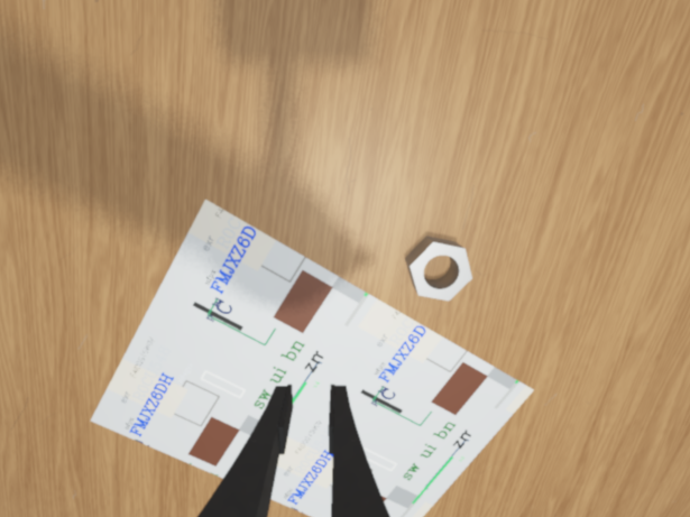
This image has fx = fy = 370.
Which one is closer to the lens, the nut at <447, 280> or the spot at <38, 486>, in this image?
A. the spot at <38, 486> B. the nut at <447, 280>
B
How far from the camera would you say the spot at <493, 418> is?
A. 0.65 m B. 0.31 m C. 0.45 m
B
Can you tell how far the spot at <391, 435> is from the camera?
A. 0.62 m B. 0.31 m
B
Tell me if the spot at <35, 496> is nearer to the camera than 0.7 m.
A. Yes B. No
A
Is the spot at <449, 302> nearer than 0.2 m to the camera or not?
A. No B. Yes
A
The nut at <447, 280> and the spot at <38, 486>: distance?
A. 0.38 m B. 0.81 m
A
Please compute the straight-line distance between the spot at <493, 418> and the spot at <449, 302>.
A. 0.12 m B. 0.23 m
A
